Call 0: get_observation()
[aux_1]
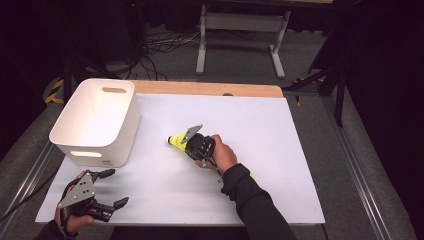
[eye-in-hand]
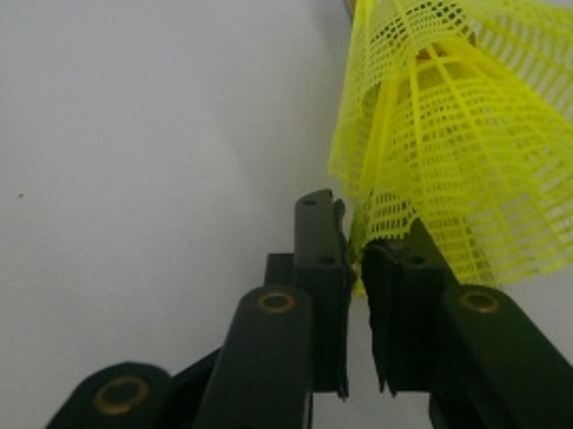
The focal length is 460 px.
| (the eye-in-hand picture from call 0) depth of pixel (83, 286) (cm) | 12 |
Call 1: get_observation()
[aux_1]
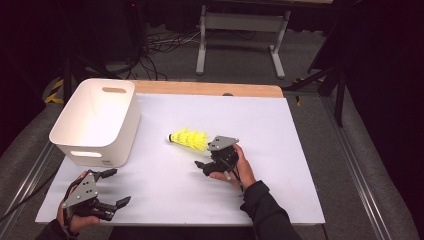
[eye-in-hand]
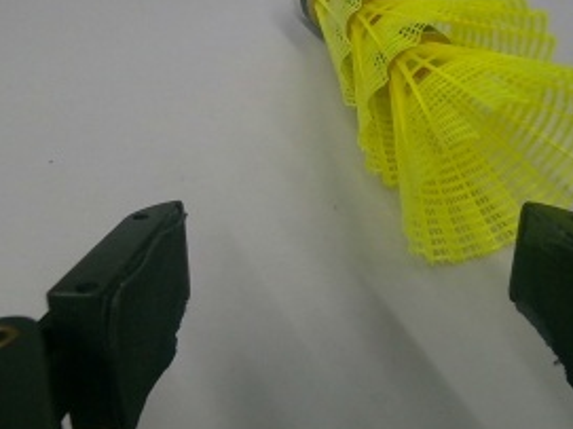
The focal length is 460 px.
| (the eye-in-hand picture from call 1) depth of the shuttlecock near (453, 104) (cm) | 12 |
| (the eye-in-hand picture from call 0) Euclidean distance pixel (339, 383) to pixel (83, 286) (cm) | 7 |
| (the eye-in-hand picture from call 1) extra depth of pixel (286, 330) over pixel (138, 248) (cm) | 5 |
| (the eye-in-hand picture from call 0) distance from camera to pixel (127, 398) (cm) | 6 |
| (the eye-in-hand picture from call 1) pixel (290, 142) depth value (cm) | 16 |
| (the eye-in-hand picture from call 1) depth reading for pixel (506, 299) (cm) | 13 |
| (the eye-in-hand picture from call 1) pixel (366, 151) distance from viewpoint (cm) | 15 |
